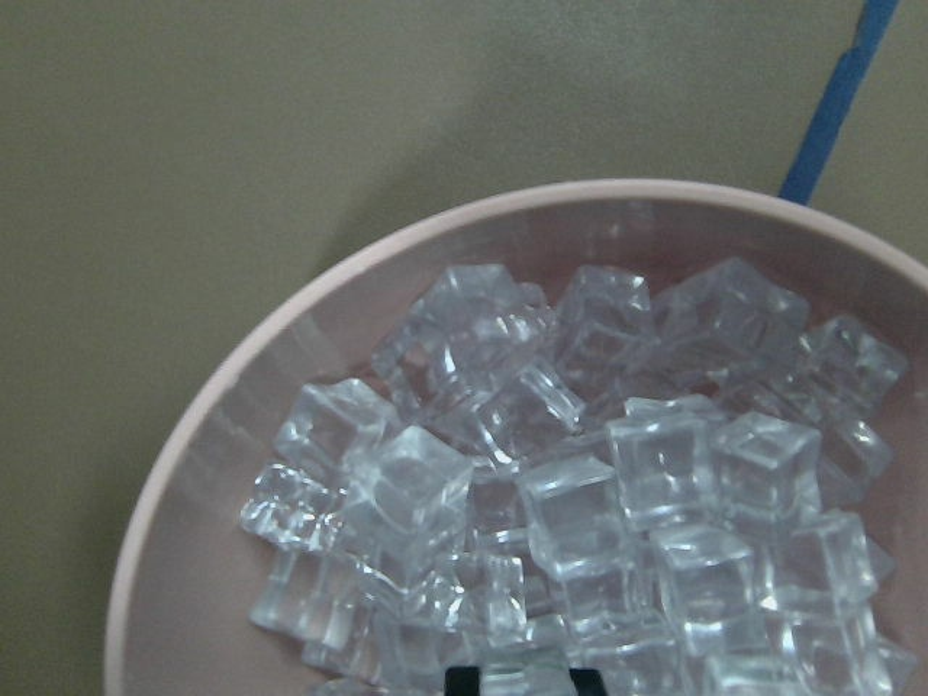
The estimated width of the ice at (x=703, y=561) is 0.9 inches.
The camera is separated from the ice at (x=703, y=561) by 6.4 inches.
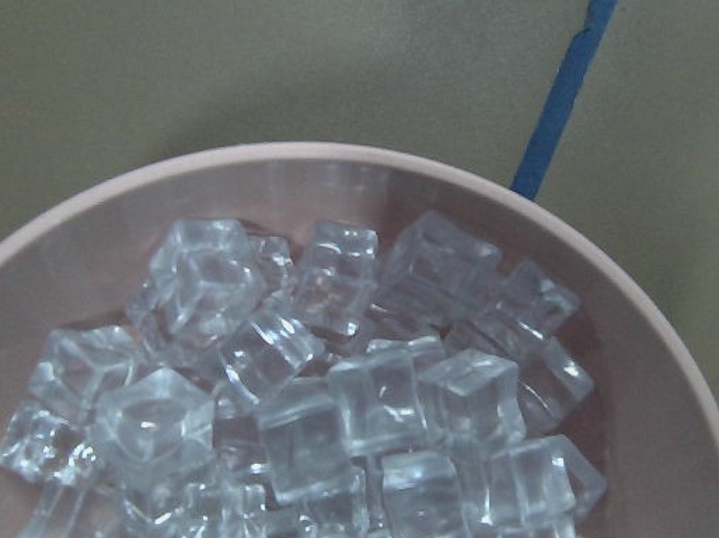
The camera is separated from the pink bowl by 6.7 inches.
